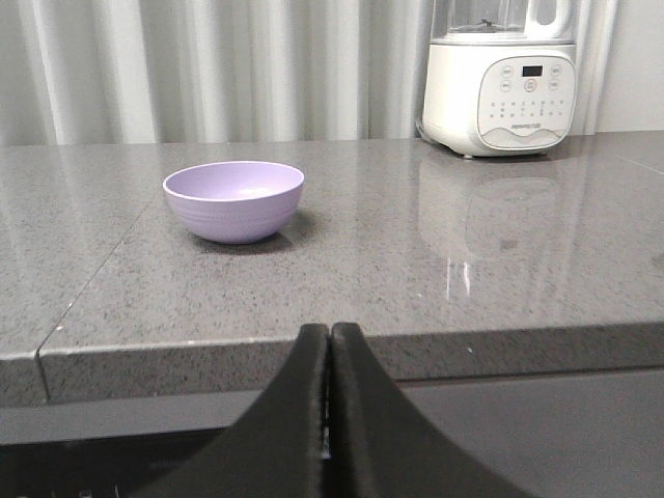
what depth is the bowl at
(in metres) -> Around 0.436 m.
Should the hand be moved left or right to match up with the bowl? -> Left.
